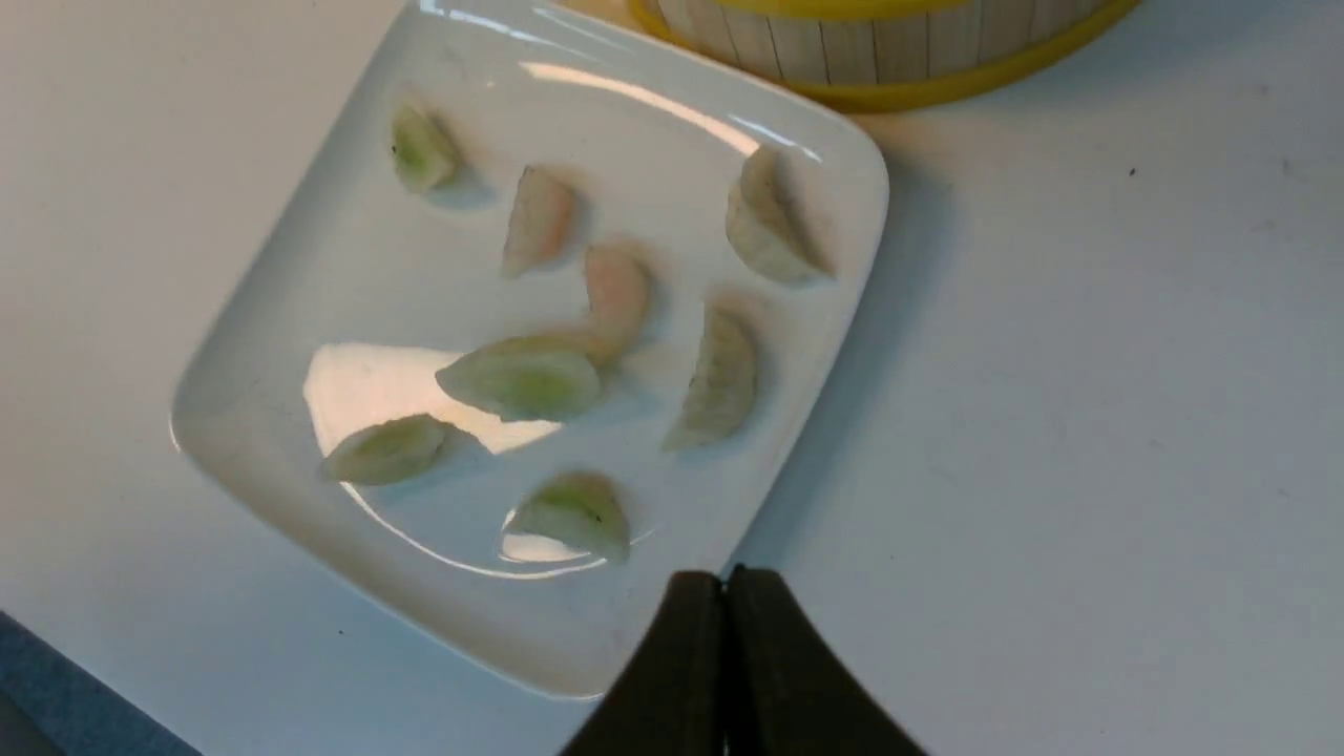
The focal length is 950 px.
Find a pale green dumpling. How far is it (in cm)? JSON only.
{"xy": [571, 512], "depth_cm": 34.2}
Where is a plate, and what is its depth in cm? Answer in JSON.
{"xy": [375, 295], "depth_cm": 39.7}
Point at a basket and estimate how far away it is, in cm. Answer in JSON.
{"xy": [875, 56], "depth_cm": 33.4}
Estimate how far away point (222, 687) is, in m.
0.382
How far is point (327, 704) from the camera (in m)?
0.370
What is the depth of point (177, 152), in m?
0.443
